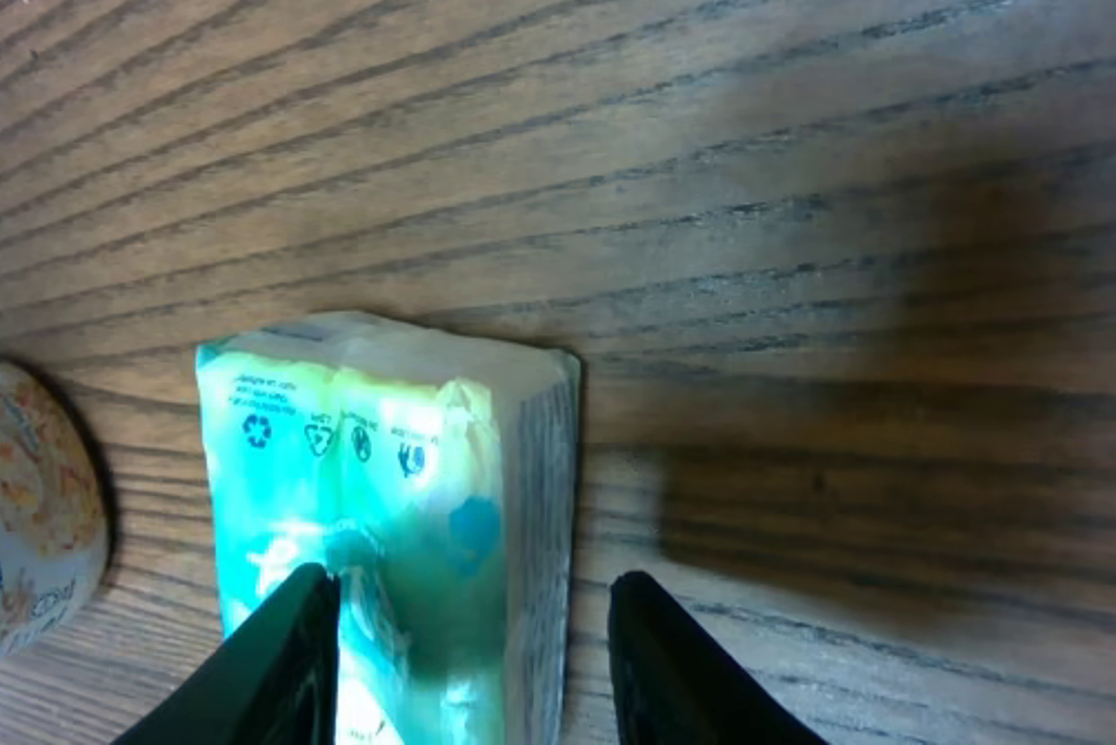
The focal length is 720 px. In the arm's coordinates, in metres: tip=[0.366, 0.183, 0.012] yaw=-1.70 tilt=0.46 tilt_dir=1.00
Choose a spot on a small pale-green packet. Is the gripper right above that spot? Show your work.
Small pale-green packet: pixel (394, 430)
Going straight down, the gripper lands at: (492, 606)
Offset right in the image ~ -0.011 m
Offset up in the image ~ 0.025 m
Image right, in the arm's axes = (cos(yaw), sin(yaw)) = (cos(-1.70), sin(-1.70)) = (-0.129, -0.992)
Image up, in the arm's axes = (-sin(yaw), cos(yaw)) = (0.992, -0.129)
Move = offset right * image right + offset up * image up = -0.011 * (-0.129, -0.992) + 0.025 * (0.992, -0.129) = (0.026, 0.008) m
New position = tip + move = (0.366, 0.183) + (0.026, 0.008) = (0.392, 0.191) m
Length of the move = sqrt(0.026**2 + 0.008**2) = 0.027 m
Lined up (within 0.02 m)? 0.027 >= 0.02, so no
